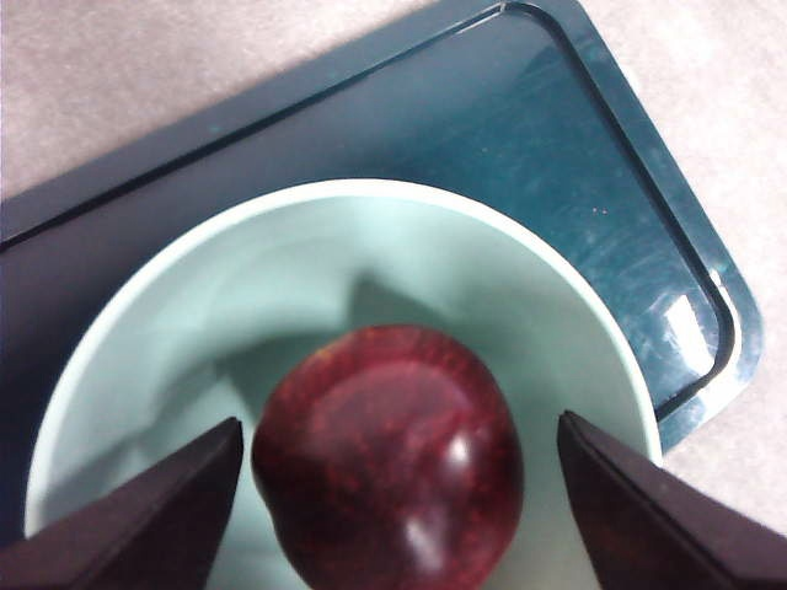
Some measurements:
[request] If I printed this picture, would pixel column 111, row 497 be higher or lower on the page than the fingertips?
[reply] Lower.
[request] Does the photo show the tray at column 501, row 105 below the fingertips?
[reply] Nope.
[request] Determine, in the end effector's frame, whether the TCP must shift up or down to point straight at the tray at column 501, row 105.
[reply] Up.
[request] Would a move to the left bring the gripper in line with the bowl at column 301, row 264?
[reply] Yep.
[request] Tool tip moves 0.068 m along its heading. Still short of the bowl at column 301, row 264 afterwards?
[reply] Nope.
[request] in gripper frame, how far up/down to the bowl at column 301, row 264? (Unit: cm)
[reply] 2.9 cm up.
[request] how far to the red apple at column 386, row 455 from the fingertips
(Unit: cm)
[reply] 1.8 cm.
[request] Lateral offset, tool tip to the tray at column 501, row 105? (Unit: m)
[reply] 0.032 m to the right.
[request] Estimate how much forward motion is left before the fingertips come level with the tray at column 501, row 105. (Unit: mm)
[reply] 95 mm.
